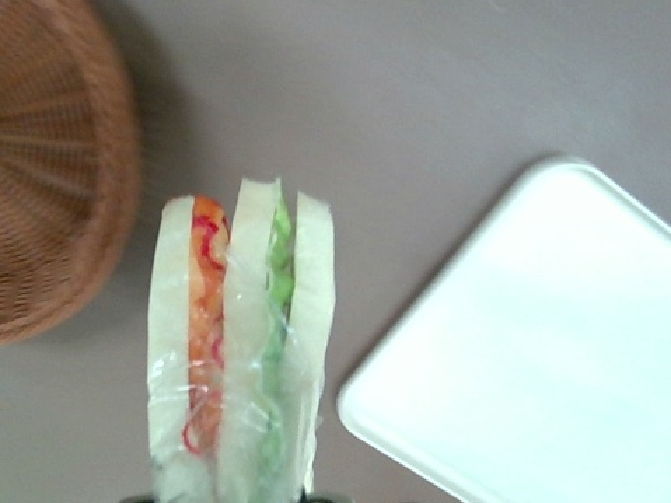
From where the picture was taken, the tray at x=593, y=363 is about 41.9 cm away.
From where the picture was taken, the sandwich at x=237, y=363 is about 11.9 cm away.
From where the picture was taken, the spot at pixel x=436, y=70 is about 35.6 cm away.
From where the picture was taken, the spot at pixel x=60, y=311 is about 35.5 cm away.
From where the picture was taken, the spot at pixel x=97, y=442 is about 46.3 cm away.
